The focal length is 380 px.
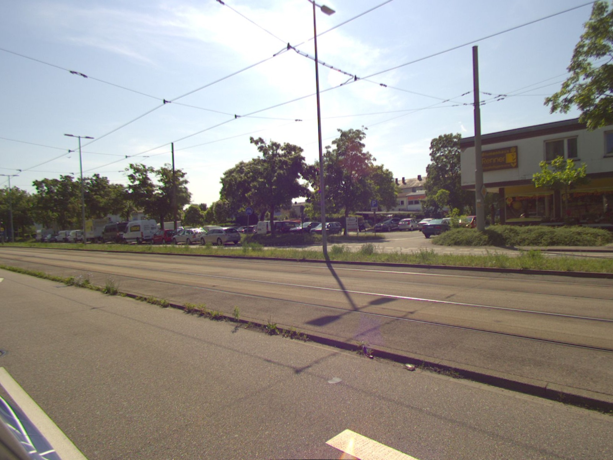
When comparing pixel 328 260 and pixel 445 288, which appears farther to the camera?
pixel 328 260

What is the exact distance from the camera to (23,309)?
318 inches

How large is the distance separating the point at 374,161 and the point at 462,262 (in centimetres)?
2408

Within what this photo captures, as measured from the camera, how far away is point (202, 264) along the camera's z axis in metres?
16.3

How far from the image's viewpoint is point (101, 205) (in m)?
53.0

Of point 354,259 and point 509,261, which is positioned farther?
point 354,259

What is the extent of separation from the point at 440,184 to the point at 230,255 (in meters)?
45.9

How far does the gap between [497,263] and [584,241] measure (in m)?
9.58

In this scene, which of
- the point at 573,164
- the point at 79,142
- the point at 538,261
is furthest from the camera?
the point at 79,142

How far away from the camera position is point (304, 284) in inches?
380

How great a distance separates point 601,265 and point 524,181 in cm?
1799

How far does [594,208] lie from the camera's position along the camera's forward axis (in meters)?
24.2

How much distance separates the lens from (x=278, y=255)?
636 inches

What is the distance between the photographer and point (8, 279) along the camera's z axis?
14.6m

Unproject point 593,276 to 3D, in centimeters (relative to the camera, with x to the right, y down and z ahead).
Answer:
(650, 102, 844)

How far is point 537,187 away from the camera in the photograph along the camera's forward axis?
26.0 m

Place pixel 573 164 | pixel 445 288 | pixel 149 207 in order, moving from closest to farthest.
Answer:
1. pixel 445 288
2. pixel 573 164
3. pixel 149 207

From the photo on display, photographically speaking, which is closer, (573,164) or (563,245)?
(563,245)

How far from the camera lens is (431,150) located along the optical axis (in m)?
56.6

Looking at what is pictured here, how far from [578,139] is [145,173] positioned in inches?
1727

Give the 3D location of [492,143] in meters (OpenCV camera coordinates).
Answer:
(12.92, -5.81, 26.13)

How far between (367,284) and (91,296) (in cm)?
681

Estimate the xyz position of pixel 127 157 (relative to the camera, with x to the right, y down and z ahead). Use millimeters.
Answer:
(-9965, -3937, 21696)
